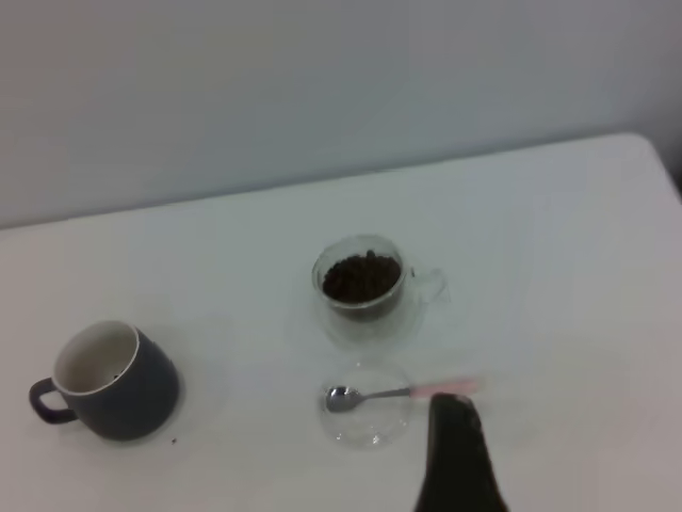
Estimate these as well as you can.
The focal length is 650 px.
Q1. Looking at this photo, what's the depth of point (459, 276)?
(1) 16.9 cm
(2) 125.5 cm
(3) 64.3 cm
(4) 32.9 cm
A1. (3)

Q2. Could you estimate how far point (85, 494) is from the camera?
(1) 31.0 cm
(2) 56.7 cm
A2. (2)

Q3. How far does point (411, 426) sit from point (466, 186)?
(1) 95.3 cm
(2) 53.1 cm
(3) 29.6 cm
A3. (3)

Q4. How much distance separates the camera from point (466, 186)?
(1) 72.5 cm
(2) 50.7 cm
A4. (1)

Q5. What's the straight distance from point (226, 302) over to point (189, 481)?
(1) 19.0 cm
(2) 39.3 cm
A5. (1)

